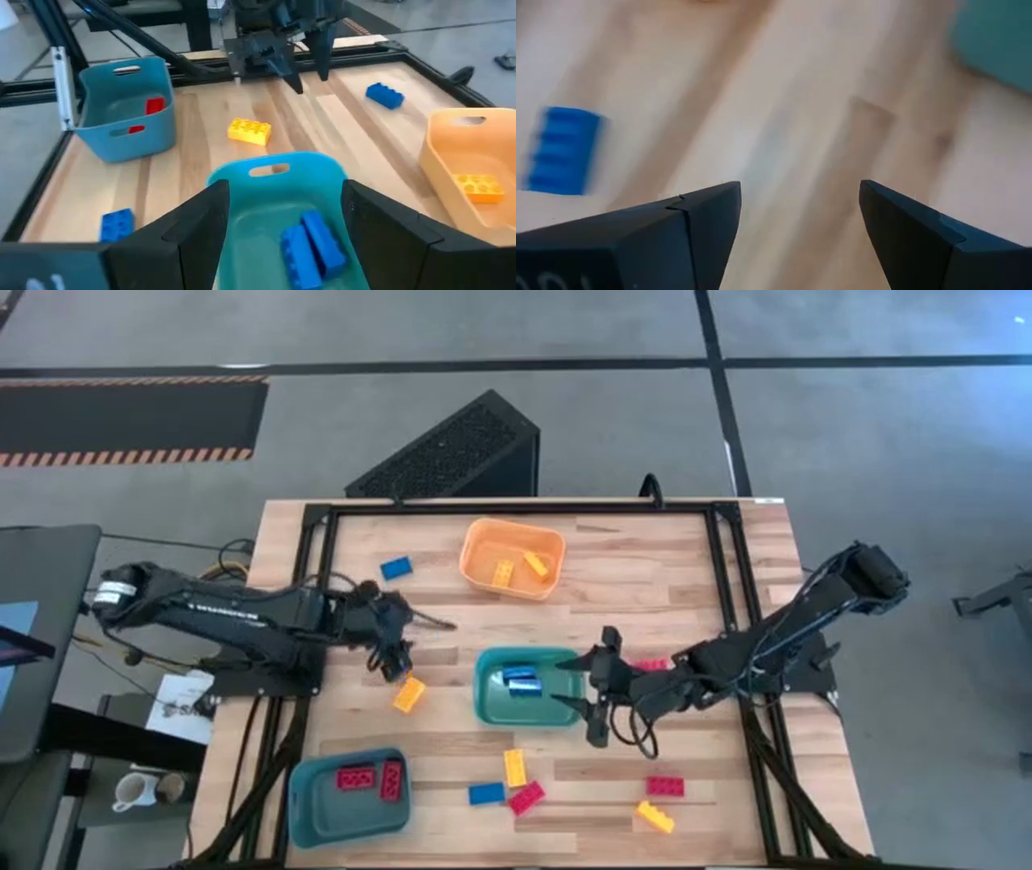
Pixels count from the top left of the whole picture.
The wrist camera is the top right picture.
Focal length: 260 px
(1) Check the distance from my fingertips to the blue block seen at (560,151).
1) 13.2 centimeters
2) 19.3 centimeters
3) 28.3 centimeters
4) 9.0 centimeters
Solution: 2)
